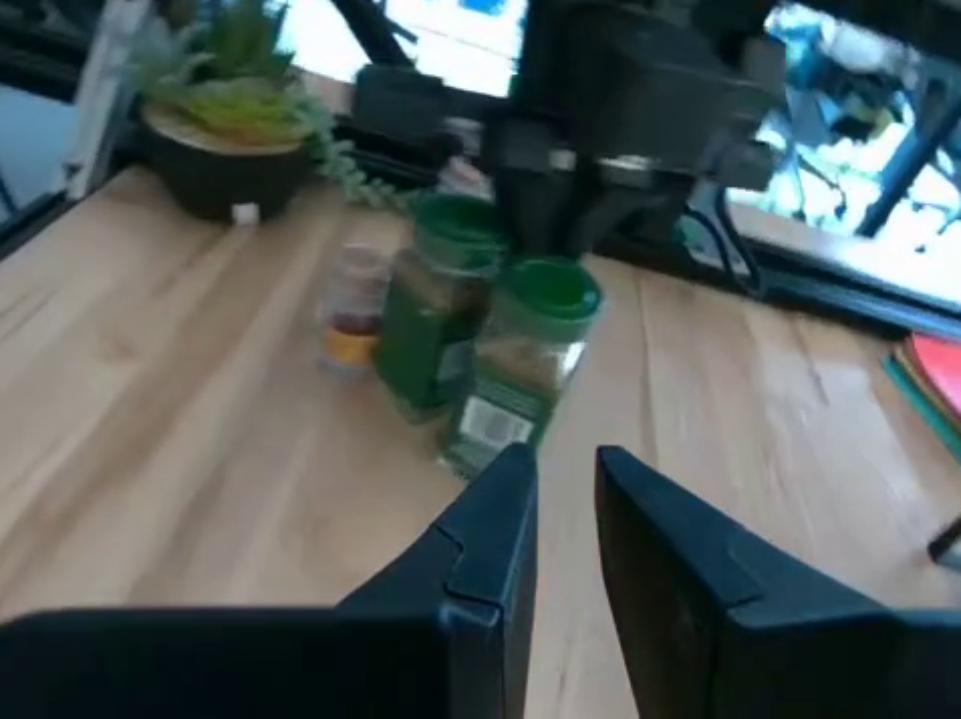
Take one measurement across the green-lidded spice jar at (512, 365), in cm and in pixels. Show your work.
Actual span ≈ 3.9 cm
Opposite edges: (476, 352), (567, 386)
Span in the image = √((567 − 476)² + (386 − 352)²) = 97 px
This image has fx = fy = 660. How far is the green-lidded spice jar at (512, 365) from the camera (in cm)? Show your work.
Depth = focal length × actual span / span in the image = 660 × 3.9 / 97 = 26.5 cm
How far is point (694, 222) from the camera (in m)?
0.532
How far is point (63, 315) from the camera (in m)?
0.321
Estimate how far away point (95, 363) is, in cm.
30.4
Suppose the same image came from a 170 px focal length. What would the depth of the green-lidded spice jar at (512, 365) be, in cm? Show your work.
Depth = focal length × actual span / span in the image = 170 × 3.9 / 97 = 6.8 cm
